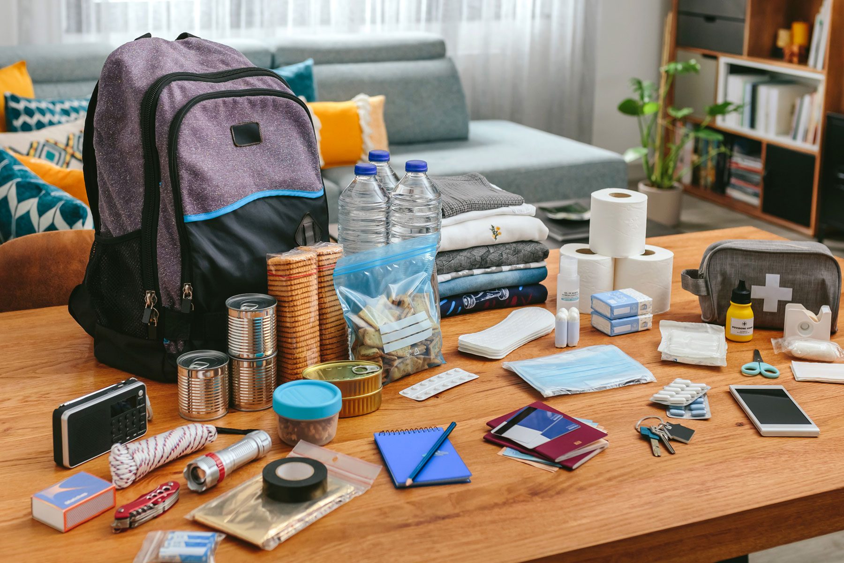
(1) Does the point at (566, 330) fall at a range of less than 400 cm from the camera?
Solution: yes
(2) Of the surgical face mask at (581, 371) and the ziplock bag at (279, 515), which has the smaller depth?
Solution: the ziplock bag
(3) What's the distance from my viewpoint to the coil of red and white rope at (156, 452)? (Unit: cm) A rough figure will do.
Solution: 146 cm
